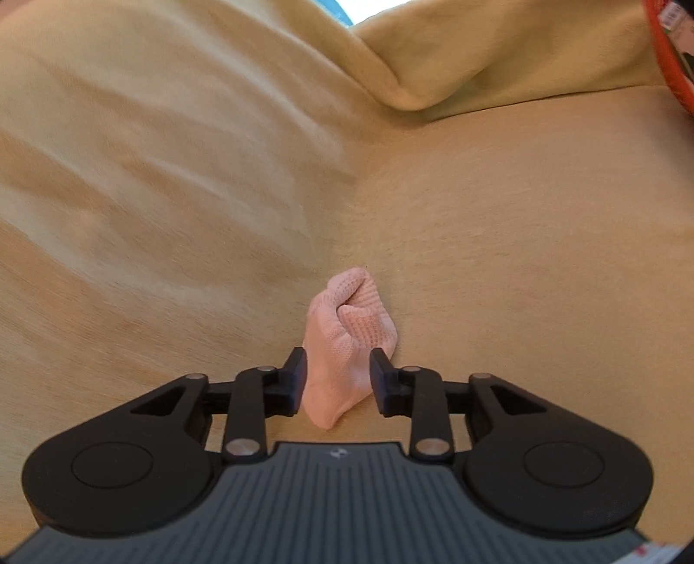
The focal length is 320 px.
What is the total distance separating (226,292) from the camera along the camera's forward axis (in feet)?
0.713

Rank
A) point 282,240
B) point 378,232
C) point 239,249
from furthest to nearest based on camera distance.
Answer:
1. point 378,232
2. point 282,240
3. point 239,249

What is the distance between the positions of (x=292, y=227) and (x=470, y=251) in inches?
6.12

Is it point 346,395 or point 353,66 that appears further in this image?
point 353,66

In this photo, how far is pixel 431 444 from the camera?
0.060 meters

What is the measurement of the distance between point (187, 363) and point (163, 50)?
0.230 m

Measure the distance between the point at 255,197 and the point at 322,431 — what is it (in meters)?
0.189

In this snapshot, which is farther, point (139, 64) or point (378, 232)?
point (378, 232)

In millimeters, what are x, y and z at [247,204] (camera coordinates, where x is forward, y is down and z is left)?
(242, -57, 72)

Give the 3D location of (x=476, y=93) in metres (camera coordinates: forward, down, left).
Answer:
(0.354, -0.245, -0.184)

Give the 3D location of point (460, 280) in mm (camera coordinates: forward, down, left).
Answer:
(229, 3, -90)

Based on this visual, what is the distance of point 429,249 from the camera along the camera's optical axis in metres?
0.263

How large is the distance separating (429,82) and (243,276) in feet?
1.128

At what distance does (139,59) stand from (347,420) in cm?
30.2

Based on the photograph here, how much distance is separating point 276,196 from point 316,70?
6.66 inches

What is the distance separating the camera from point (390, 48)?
34.3cm

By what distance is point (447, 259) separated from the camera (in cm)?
24.7

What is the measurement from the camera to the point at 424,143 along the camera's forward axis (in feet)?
1.222

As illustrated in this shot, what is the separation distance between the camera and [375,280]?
275 mm

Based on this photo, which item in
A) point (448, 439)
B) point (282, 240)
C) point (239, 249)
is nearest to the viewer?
point (448, 439)

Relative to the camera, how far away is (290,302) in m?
0.267

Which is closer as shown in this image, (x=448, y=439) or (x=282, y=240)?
(x=448, y=439)

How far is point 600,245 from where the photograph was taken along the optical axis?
0.572ft
